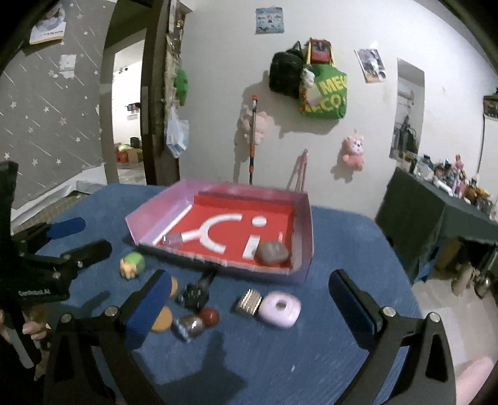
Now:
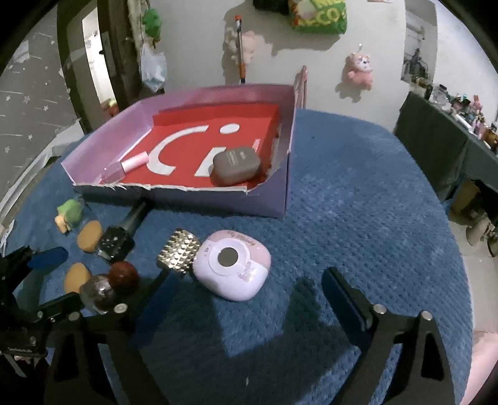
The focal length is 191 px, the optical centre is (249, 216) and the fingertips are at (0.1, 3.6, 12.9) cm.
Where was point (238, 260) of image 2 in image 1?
[286, 307]
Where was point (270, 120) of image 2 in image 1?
[288, 217]
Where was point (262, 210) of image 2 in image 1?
[291, 282]
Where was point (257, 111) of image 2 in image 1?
[277, 209]
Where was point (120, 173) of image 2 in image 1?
[181, 244]
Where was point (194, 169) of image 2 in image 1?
[241, 251]
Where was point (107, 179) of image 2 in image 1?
[170, 246]
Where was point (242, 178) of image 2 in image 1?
[277, 262]
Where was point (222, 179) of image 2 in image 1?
[266, 262]
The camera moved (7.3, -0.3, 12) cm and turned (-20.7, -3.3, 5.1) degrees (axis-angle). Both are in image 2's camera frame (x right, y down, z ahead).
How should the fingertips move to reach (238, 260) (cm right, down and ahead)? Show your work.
Match in image 1: (286, 307)
Lens distortion: too large to triangulate
Estimated depth ≈ 11.8 cm
Right of the camera = (x − centre x) × depth / focal length = (238 − 249) × 11.8 / 191 = -0.7 cm
Down from the camera = (y − centre y) × depth / focal length = (260 − 216) × 11.8 / 191 = 2.7 cm
From the fingertips = (right, down, depth) − fingertips = (-0.7, 2.7, 11.8) − (0.1, 3.6, 12.9) = (-0.8, -0.9, -1.1) cm
Between the fingers? maybe
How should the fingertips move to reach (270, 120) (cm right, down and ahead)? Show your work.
Match in image 1: (288, 217)
Lens distortion: too large to triangulate
Estimated depth ≈ 28.5 cm
Right of the camera ≈ 3.5 cm
Down from the camera ≈ -15.7 cm
From the fingertips = (right, down, depth) − fingertips = (3.5, -15.7, 28.5) − (0.1, 3.6, 12.9) = (3.4, -19.3, 15.6) cm
Between the fingers? no
